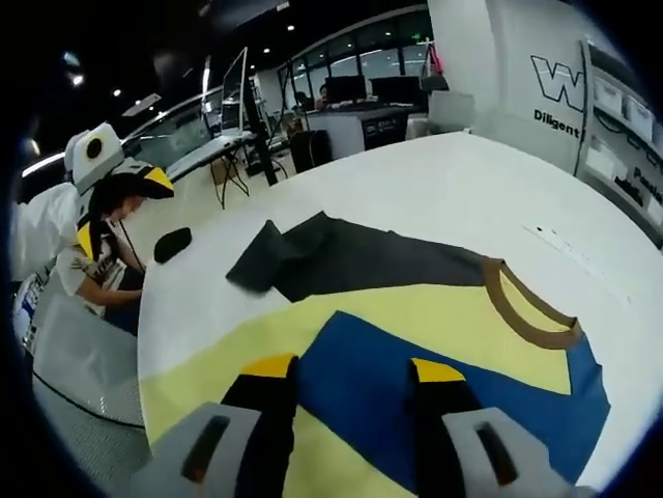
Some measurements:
Query: am i right that the point at [347, 275] is further from camera than the point at [421, 175]
Reply YES or NO.
Result: NO
Query: I'd like to know which is nearer the camera: the point at [383, 95] or the point at [405, 361].
Result: the point at [405, 361]
Query: Is the point at [277, 149] or is the point at [180, 312] the farther one from the camera?
Result: the point at [277, 149]
Query: camera to the point at [194, 125] distance pls
Result: roughly 3852 mm
Query: What is the Euclidean distance between the point at [194, 125] and the point at [277, 149]?
Result: roughly 2962 mm
